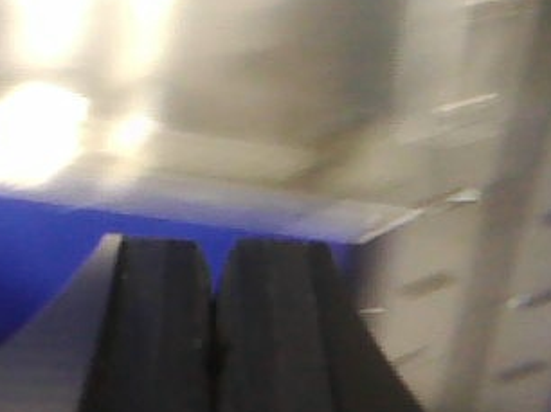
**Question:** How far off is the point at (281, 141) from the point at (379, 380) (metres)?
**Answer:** 0.206 m.

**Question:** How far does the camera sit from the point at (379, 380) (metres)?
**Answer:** 0.088 m.

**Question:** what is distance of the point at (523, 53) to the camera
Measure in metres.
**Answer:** 0.366 m.

